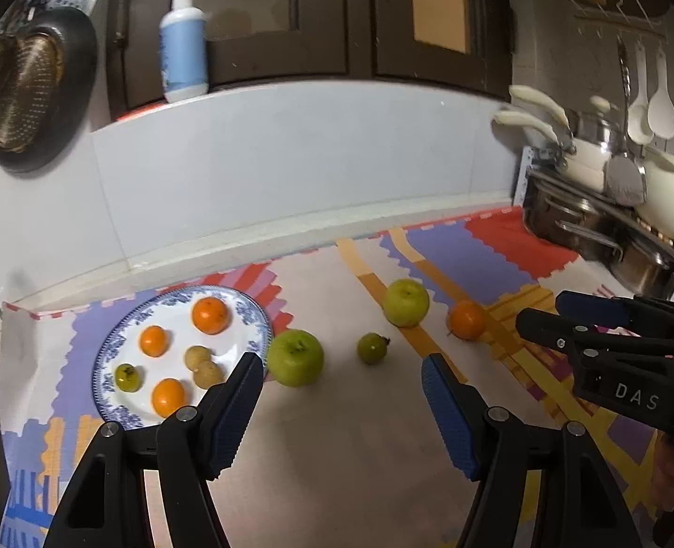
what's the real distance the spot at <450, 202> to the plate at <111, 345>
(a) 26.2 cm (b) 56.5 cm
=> b
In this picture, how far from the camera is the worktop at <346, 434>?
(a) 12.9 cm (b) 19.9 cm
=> b
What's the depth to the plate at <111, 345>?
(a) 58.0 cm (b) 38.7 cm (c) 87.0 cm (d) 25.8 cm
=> d
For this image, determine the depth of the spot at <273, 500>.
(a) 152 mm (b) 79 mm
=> a
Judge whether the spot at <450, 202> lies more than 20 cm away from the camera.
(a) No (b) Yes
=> b
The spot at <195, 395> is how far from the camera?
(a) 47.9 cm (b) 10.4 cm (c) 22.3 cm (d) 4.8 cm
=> c
